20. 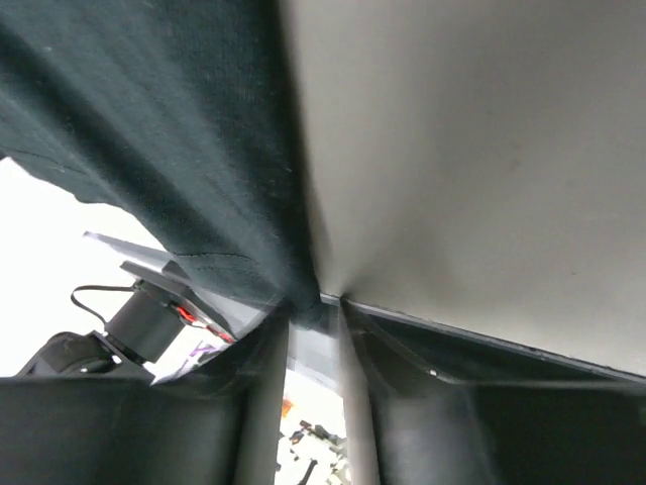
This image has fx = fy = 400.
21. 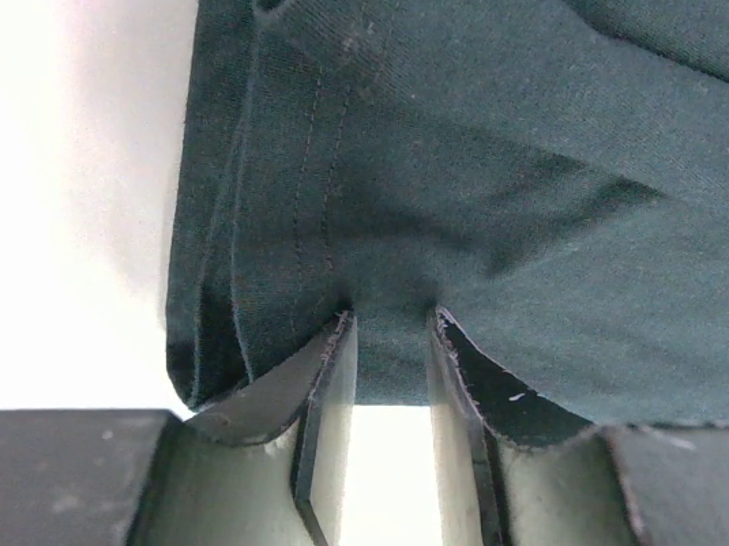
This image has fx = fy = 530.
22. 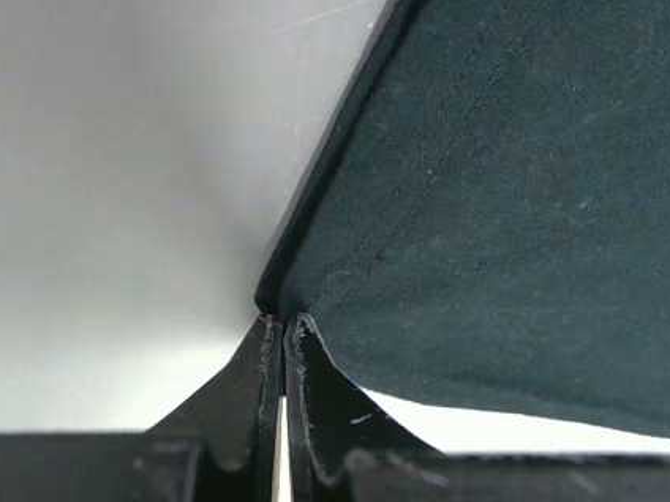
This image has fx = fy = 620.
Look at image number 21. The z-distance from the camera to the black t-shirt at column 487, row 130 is 11.7 cm.
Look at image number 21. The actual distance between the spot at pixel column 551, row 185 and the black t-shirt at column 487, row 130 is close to 2.5 cm.
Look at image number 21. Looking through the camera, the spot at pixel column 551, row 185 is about 13.0 cm away.
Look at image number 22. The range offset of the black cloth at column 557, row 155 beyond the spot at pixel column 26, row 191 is 2.4 cm.
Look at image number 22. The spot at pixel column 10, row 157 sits 10.9 cm from the camera.
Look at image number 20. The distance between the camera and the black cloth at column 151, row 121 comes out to 9.5 cm.
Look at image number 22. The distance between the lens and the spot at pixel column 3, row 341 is 13.2 cm.
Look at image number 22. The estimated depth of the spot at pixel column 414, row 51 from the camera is 11.4 cm.
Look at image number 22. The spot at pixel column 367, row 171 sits 12.7 cm from the camera.
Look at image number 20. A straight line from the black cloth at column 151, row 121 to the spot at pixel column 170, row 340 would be 33.8 cm long.
